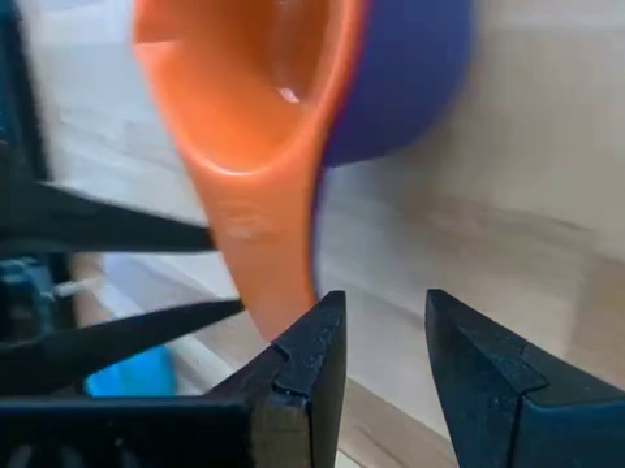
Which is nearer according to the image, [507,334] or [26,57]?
[507,334]

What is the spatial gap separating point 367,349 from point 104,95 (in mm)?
249

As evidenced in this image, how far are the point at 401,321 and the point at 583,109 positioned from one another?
90 mm

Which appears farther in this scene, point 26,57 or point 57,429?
point 26,57

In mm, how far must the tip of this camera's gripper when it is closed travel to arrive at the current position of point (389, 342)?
57

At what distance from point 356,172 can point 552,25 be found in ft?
0.246

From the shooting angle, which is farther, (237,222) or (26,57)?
(26,57)

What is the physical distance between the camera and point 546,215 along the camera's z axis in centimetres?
10.7

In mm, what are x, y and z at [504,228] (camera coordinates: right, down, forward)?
(55, -2, 116)

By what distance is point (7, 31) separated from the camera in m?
0.395

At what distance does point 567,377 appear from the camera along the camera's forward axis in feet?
0.198

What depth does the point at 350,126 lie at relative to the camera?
0.093 m

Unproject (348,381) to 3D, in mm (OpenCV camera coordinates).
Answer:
(16, 64, 182)

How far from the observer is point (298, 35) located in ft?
0.454

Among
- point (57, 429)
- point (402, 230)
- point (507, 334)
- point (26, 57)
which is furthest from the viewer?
point (26, 57)

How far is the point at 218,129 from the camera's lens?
12.0cm

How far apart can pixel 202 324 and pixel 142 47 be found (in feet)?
0.269

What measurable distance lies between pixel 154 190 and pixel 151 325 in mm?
174

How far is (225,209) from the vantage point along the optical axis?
111 millimetres

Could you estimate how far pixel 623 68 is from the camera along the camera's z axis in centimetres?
8.8

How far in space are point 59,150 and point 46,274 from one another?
14.5cm

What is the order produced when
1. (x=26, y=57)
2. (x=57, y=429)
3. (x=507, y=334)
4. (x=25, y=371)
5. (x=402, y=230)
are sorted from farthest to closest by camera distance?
(x=26, y=57) > (x=402, y=230) > (x=25, y=371) > (x=507, y=334) > (x=57, y=429)

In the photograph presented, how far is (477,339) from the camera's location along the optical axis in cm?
7.5

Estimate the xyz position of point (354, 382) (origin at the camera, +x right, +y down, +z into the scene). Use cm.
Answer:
(1.8, 6.3, 17.9)

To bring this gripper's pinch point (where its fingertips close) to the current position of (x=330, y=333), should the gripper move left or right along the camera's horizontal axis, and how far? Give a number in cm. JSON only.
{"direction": "left", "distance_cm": 1.7}

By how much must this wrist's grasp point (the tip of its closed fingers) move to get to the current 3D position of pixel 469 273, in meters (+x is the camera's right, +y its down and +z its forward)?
(0.028, -0.006, 0.020)

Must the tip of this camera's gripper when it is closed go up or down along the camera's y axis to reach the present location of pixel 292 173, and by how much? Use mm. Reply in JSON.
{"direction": "up", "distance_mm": 32}
